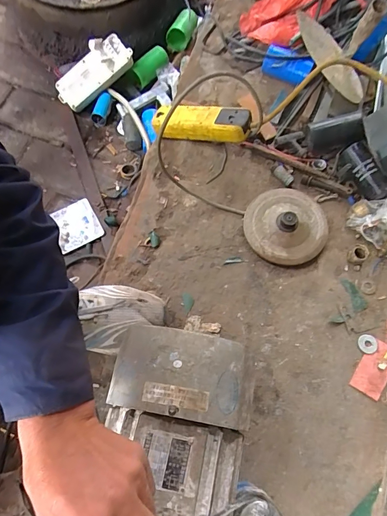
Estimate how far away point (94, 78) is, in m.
0.843
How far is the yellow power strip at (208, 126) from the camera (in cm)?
66.6
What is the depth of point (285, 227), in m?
0.590
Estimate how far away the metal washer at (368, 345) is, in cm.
56.5
